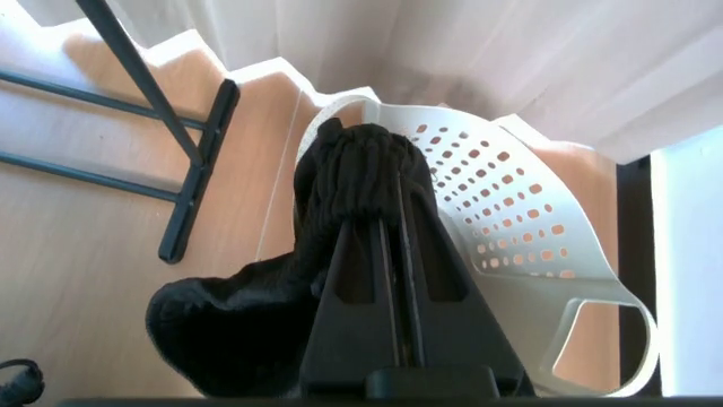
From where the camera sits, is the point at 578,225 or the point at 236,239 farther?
the point at 236,239

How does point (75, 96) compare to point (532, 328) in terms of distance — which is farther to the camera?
point (75, 96)

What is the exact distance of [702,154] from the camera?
74.0 centimetres

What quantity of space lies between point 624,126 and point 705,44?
0.230 m

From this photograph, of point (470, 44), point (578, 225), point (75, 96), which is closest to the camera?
point (578, 225)

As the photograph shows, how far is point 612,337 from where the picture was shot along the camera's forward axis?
0.822 metres

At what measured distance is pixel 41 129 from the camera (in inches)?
29.03

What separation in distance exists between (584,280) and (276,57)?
741 mm

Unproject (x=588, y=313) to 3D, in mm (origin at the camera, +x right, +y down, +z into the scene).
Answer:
(512, 245, 829)

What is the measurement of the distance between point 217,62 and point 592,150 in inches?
36.59

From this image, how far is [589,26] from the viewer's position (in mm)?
570

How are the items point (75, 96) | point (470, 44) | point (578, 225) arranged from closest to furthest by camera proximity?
point (578, 225) → point (470, 44) → point (75, 96)

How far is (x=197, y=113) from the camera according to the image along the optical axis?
80.2 centimetres

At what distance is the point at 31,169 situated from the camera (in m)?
0.713

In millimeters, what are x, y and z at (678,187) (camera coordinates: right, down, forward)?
(671, -39, 775)

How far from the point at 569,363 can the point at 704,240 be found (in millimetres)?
356

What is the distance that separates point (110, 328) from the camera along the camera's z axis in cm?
66.6

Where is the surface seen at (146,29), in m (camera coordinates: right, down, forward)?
(-0.446, -0.363, 0.752)

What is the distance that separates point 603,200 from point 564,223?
0.455 m

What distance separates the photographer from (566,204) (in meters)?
0.536

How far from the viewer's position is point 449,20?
58.8 centimetres

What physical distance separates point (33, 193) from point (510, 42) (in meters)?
0.931

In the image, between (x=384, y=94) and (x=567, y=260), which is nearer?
(x=567, y=260)
